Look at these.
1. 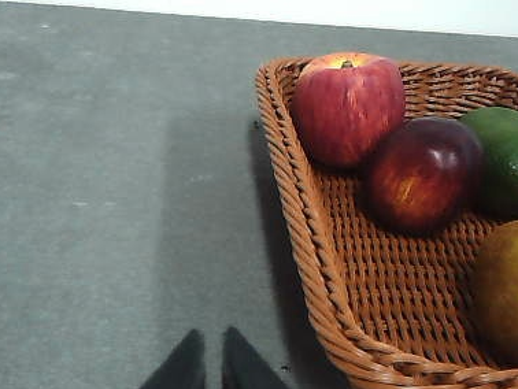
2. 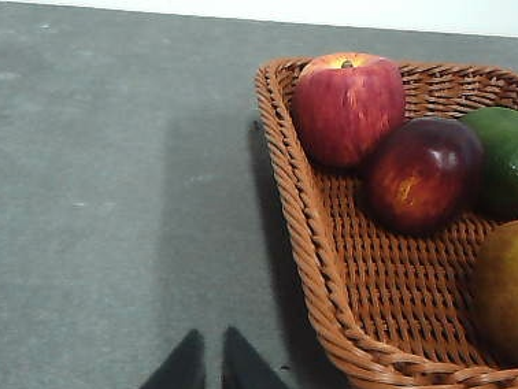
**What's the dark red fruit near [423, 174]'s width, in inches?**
Probably around 2.7 inches.

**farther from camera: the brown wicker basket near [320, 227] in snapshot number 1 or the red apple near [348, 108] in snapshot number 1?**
The farther one is the red apple.

